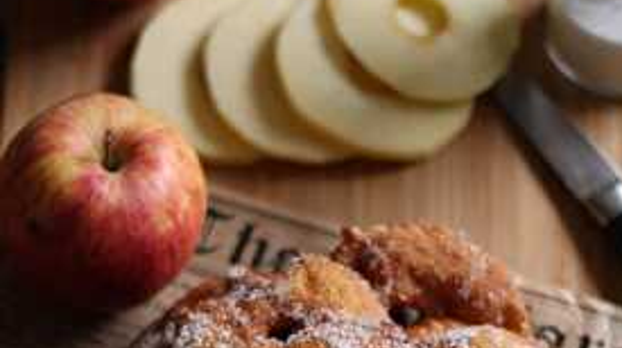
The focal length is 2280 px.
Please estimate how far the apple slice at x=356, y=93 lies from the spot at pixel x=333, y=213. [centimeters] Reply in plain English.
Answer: It's about 4.9 cm.
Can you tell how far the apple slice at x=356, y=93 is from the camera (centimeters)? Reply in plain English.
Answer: About 90.3 cm from the camera.
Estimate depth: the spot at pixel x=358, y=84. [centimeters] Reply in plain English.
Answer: The spot at pixel x=358, y=84 sits about 90.6 cm away.
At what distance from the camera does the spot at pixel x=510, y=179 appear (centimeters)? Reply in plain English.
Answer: 91.0 cm or so.
